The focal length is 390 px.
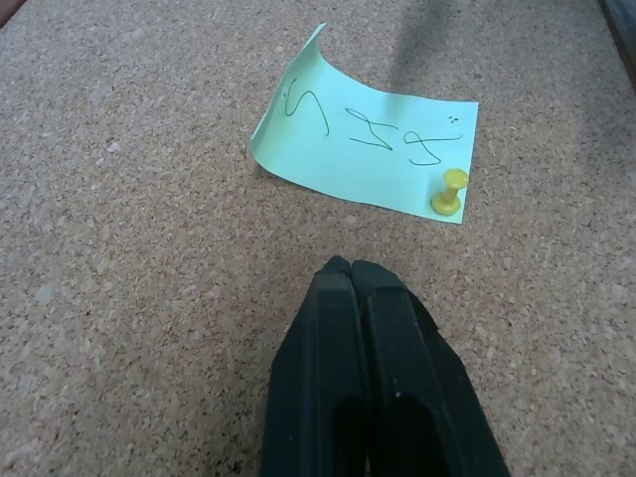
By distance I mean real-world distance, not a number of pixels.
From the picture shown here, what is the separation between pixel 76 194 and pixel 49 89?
58 millimetres

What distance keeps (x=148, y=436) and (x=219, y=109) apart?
10.7 centimetres

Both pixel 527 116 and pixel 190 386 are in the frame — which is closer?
pixel 190 386

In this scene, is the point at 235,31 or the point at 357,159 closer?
the point at 357,159

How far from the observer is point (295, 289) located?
106 mm

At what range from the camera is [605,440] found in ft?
0.283

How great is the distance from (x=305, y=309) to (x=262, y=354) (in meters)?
0.026

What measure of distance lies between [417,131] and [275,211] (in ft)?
0.187

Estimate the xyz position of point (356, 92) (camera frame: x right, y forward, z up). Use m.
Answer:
(0.014, 0.144, 0.055)

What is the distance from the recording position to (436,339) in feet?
0.231

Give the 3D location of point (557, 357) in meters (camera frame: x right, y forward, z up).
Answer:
(0.059, 0.096, -0.029)

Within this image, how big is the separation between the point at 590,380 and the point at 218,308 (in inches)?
3.69

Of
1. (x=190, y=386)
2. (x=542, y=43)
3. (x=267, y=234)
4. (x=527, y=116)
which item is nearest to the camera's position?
(x=190, y=386)

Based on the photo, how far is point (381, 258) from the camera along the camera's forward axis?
0.362ft

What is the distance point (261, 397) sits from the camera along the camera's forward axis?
93 millimetres

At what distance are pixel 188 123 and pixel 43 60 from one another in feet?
0.256

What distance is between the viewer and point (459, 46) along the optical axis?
0.158 meters

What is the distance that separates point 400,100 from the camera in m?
0.142

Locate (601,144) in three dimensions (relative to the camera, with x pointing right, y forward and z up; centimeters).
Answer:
(9.5, 12.9, 3.2)

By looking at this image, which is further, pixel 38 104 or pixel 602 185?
pixel 38 104

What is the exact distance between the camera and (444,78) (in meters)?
0.148

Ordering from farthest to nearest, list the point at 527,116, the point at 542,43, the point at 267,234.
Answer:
1. the point at 542,43
2. the point at 527,116
3. the point at 267,234

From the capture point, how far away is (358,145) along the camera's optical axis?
13.2 centimetres
